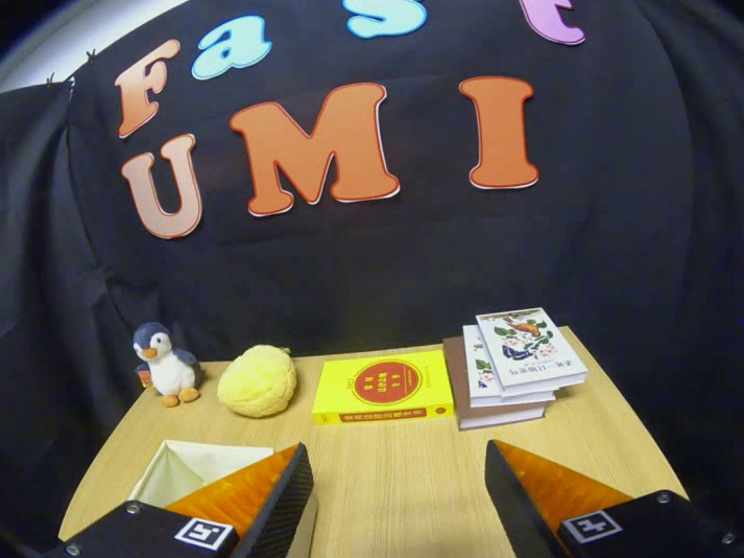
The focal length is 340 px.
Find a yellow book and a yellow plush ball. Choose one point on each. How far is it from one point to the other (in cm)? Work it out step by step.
Yellow book: at (376, 389), depth ≈ 64.7 cm
Yellow plush ball: at (255, 389), depth ≈ 61.2 cm
Difference in the image plane ≈ 23.5 cm
Depth difference = 64.7 - 61.2 = 3.5 cm
Total distance = √(difference in the image plane² + depth difference²) = √(23.5² + 3.5²) = 23.8 cm
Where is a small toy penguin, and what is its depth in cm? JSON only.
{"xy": [171, 366], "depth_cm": 69.5}
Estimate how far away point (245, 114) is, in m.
0.657
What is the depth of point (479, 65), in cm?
56.9
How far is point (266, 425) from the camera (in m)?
0.633
